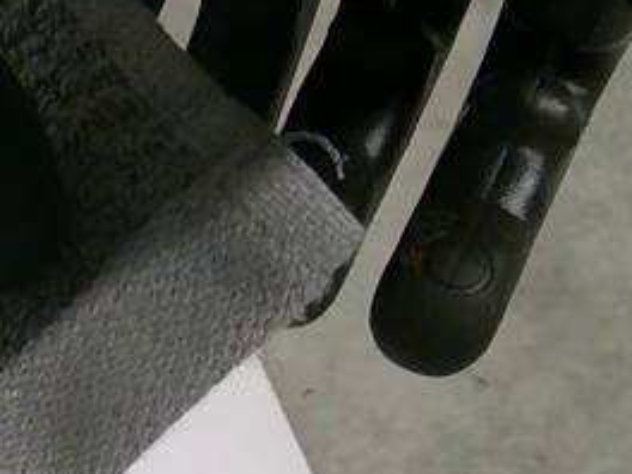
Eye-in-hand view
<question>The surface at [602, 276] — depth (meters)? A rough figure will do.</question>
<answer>It's roughly 0.54 m from the lens.</answer>
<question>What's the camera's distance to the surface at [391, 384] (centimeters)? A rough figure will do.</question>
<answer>I'd estimate 56 cm.</answer>
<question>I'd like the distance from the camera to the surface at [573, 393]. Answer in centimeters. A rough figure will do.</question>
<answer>54 cm from the camera.</answer>
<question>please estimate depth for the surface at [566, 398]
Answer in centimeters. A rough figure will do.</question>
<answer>Maybe 54 cm.</answer>
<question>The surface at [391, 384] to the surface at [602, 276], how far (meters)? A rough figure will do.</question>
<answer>My estimate is 0.13 m.</answer>
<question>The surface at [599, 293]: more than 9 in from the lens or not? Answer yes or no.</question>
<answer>yes</answer>
